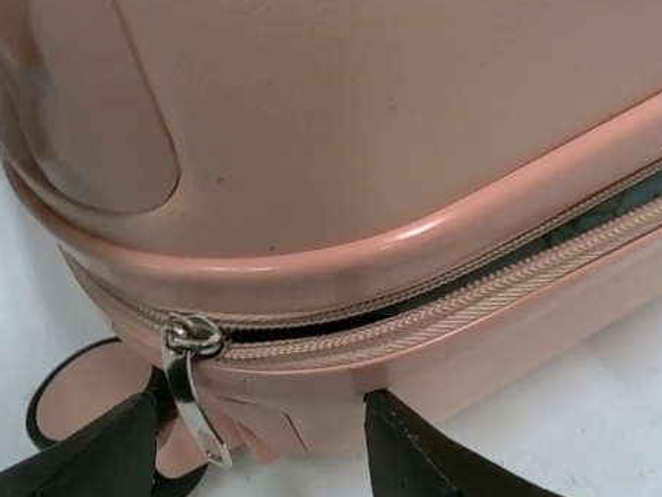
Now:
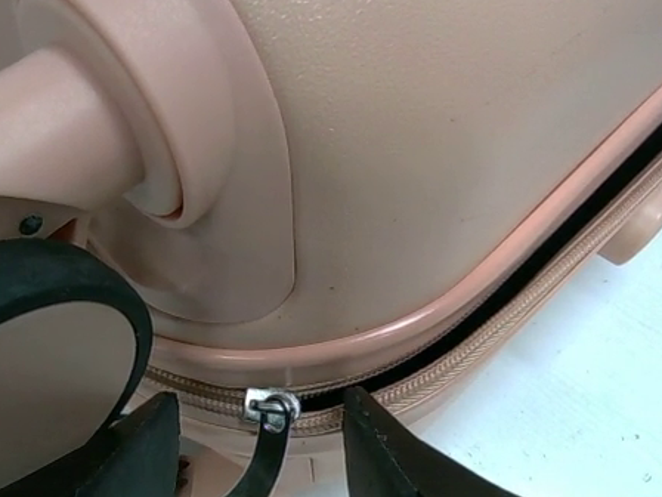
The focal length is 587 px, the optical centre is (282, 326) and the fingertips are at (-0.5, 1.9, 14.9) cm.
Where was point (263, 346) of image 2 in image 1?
[167, 252]
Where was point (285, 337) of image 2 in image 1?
[187, 244]
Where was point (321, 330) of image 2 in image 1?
[225, 241]
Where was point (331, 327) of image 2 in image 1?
[237, 240]
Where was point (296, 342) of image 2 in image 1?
[200, 252]
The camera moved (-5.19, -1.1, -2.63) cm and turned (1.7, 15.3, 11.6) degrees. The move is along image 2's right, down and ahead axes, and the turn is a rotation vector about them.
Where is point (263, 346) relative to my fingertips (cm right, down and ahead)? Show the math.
Match in image 1: (167, 252)
Lens distortion: small
With the camera's turn undone = (167, 252) rotated by (-1.7, -15.3, -11.6) degrees = (-20, 307)
Parallax in x = -20 - 263 = -283 px
Pixels from centre = -20 - 282 = -302 px
Depth = (focal length * move right - pixels from centre * move ahead) / parallax = (587 * (-5.19) - (-302) * (-2.63)) / (-283) = (-3046.53 - 794.26) / (-283) = -3840.79 / (-283) = 13.6 cm
Right of the camera = (x - centre x) * depth / focal length = (263 - 282) * 13.6 / 587 = -0.4 cm
Down from the camera = (y - centre y) * depth / focal length = (346 - 326) * 13.6 / 587 = 0.5 cm
From the fingertips = (right, down, depth) - fingertips = (-0.4, 0.5, 13.6) - (-0.5, 1.9, 14.9) = (0.1, -1.4, -1.3) cm
Is that point where the fingertips would close? no
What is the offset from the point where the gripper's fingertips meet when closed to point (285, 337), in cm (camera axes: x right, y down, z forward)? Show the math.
Match in image 1: (187, 244)
Lens distortion: small
With the camera's turn undone = (187, 244) rotated by (-1.7, -15.3, -11.6) degrees = (2, 295)
Parallax in x = 2 - 285 = -283 px
Pixels from centre = 2 - 282 = -280 px
Depth = (focal length * move right - pixels from centre * move ahead) / parallax = (587 * (-5.19) - (-280) * (-2.63)) / (-283) = (-3046.53 - 736.4) / (-283) = -3782.93 / (-283) = 13.4 cm
Right of the camera = (x - centre x) * depth / focal length = (285 - 282) * 13.4 / 587 = 0.1 cm
Down from the camera = (y - centre y) * depth / focal length = (337 - 326) * 13.4 / 587 = 0.3 cm
From the fingertips = (right, down, depth) - fingertips = (0.1, 0.3, 13.4) - (-0.5, 1.9, 14.9) = (0.6, -1.6, -1.5) cm
Is that point where the fingertips would close? no
